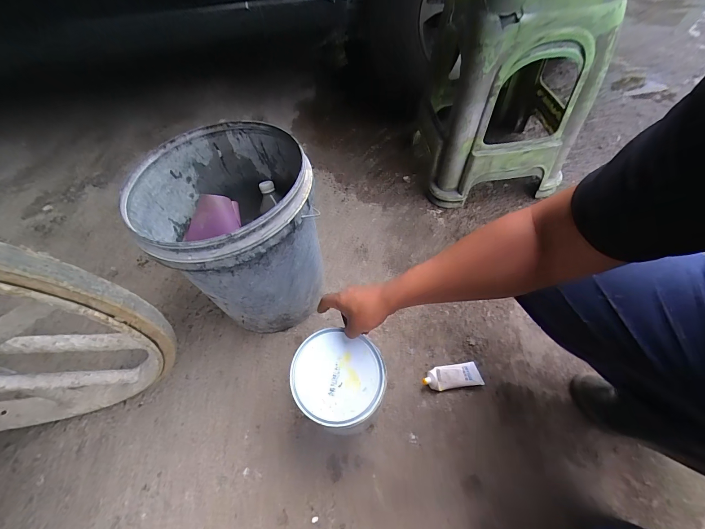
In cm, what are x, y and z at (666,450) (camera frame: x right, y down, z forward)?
(54.4, 32.3, 52.8)

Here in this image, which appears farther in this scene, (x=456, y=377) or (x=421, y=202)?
(x=421, y=202)

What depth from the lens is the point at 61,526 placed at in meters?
0.565

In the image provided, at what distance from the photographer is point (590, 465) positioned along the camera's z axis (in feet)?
1.845

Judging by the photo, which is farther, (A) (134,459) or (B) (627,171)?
(A) (134,459)

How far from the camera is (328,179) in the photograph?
3.454ft

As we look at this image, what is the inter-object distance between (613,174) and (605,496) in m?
0.603

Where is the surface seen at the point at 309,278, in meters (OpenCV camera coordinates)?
(-0.093, 0.030, 0.660)

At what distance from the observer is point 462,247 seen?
0.382 metres

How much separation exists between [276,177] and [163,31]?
0.896 metres

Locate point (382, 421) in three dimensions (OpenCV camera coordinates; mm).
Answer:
(61, 322, 624)

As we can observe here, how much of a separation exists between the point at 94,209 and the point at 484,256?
1208 millimetres

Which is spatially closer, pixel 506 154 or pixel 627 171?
pixel 627 171

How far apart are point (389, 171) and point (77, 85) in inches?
51.97

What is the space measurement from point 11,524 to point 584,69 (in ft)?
4.901

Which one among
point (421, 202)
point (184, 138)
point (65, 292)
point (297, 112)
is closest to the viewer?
point (65, 292)

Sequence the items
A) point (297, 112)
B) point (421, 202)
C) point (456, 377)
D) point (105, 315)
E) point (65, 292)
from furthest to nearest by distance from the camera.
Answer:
point (297, 112) → point (421, 202) → point (456, 377) → point (105, 315) → point (65, 292)

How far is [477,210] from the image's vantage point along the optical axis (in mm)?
939

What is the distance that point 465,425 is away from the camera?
614 millimetres

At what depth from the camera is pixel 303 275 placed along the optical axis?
633mm

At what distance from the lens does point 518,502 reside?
0.540 meters

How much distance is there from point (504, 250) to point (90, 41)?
1592 millimetres

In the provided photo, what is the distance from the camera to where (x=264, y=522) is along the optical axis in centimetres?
54.7
